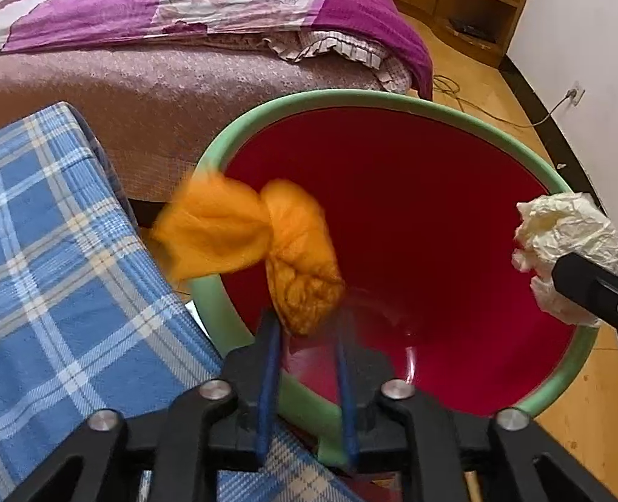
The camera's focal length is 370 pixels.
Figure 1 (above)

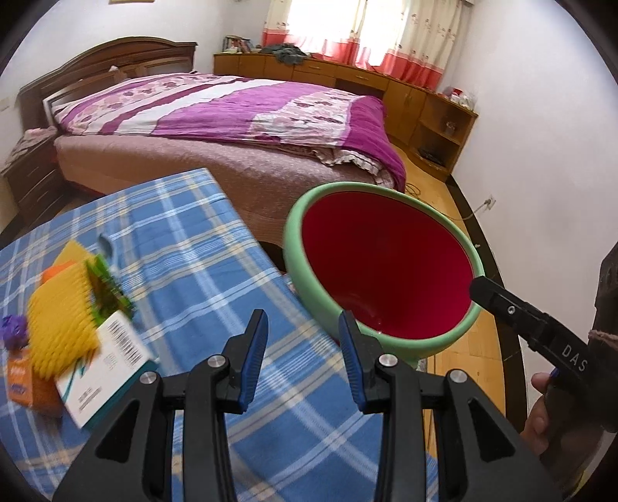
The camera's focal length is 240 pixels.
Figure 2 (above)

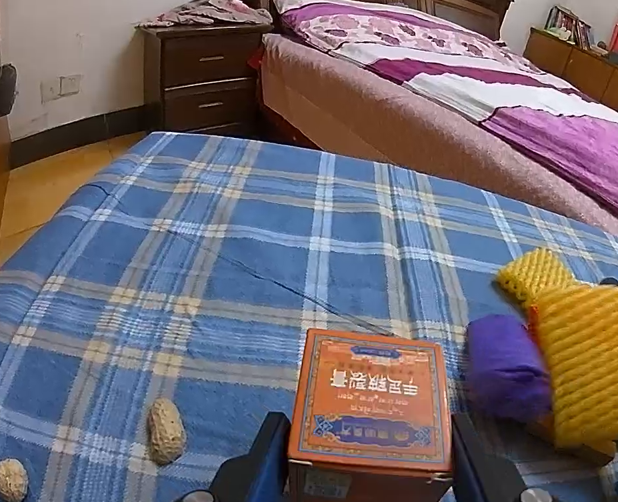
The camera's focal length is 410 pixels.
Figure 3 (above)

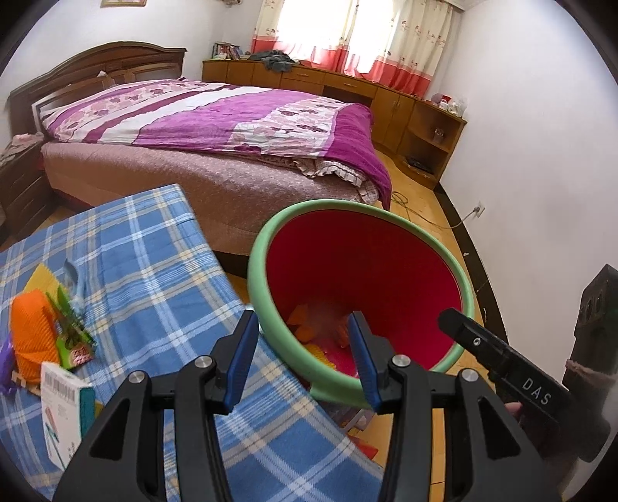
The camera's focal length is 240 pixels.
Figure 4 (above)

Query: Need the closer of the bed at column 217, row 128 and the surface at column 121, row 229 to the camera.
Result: the surface at column 121, row 229
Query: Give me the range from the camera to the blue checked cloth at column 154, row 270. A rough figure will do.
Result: 21cm
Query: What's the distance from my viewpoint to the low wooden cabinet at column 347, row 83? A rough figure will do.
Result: 221cm
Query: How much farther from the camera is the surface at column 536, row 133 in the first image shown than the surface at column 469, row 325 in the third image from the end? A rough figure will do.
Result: 127cm
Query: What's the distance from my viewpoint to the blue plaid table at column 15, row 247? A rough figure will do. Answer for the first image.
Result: 18cm
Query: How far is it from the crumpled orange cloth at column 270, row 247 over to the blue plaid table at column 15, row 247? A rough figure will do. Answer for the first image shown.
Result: 18cm
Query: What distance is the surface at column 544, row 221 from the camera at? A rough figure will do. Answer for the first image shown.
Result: 15cm
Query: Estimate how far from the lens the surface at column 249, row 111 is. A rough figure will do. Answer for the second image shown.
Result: 69cm
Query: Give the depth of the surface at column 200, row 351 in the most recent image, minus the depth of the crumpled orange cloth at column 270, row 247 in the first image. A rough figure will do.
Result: 6cm
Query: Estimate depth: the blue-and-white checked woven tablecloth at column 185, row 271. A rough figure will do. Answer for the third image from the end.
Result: 22cm
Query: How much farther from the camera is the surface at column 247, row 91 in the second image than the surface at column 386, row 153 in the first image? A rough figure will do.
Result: 91cm
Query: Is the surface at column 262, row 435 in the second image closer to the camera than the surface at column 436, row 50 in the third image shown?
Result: yep
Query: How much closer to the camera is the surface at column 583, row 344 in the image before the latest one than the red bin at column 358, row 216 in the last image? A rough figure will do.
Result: 16cm
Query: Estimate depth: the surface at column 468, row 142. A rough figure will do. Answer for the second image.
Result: 161cm
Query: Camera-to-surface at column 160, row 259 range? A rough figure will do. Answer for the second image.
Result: 22cm
